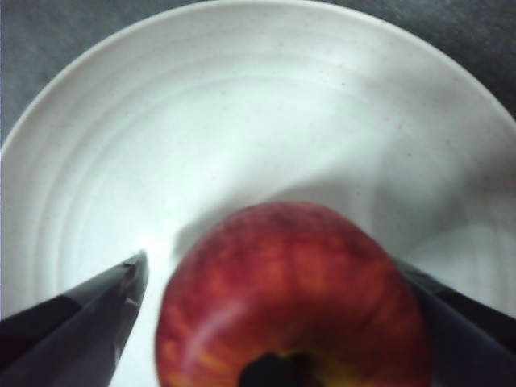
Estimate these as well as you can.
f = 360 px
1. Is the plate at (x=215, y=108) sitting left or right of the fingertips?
That's left.
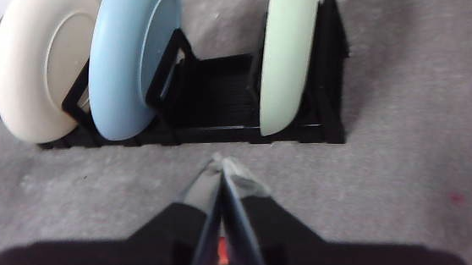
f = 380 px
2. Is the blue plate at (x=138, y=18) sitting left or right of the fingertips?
That's left.
